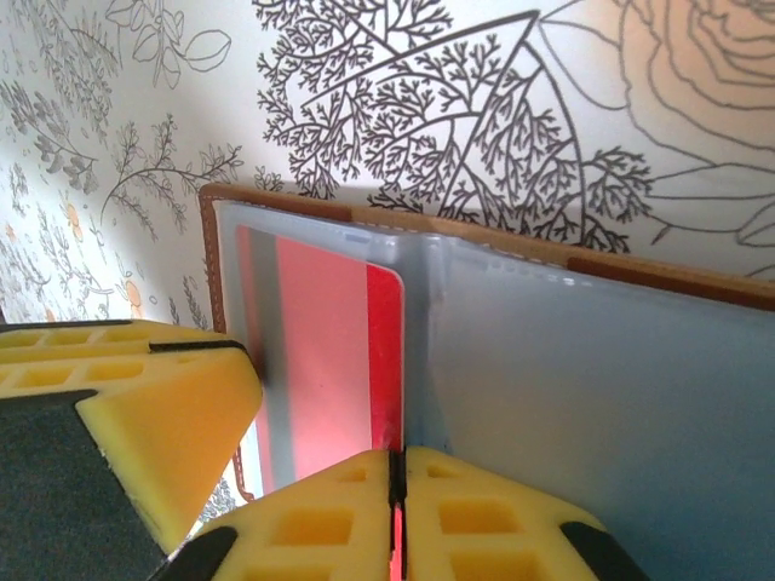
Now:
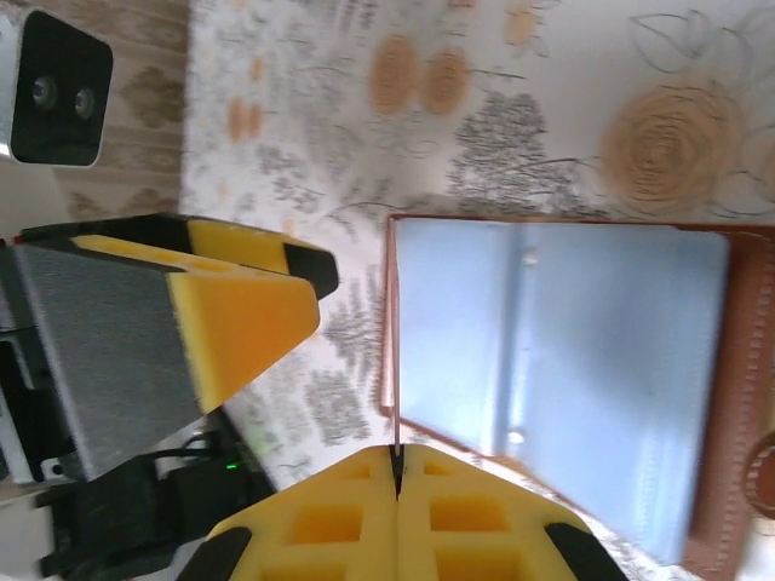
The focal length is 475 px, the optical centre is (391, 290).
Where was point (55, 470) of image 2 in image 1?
out of view
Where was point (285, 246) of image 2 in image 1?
moved
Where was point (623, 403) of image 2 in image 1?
out of view
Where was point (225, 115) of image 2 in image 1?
out of view
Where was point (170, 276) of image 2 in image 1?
moved
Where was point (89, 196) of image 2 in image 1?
out of view
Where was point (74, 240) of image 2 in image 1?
moved
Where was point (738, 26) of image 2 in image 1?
out of view
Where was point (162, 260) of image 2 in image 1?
moved
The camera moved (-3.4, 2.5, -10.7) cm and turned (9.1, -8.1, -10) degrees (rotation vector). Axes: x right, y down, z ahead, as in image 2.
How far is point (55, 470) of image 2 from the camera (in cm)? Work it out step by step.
In image 1: out of view, so can't triangulate
Depth by eye ≈ 12.1 cm
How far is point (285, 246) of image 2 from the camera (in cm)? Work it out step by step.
In image 1: it moved, so can't triangulate
Depth by eye ≈ 18.8 cm
